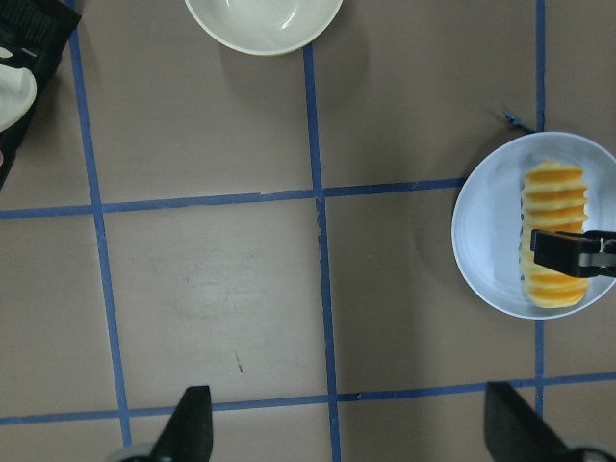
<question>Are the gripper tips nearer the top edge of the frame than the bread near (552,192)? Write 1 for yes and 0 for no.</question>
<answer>0</answer>
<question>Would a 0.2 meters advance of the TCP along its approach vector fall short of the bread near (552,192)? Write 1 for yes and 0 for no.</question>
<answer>1</answer>
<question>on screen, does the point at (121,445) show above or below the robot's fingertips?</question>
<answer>below</answer>
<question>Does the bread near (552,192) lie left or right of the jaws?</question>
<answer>right</answer>
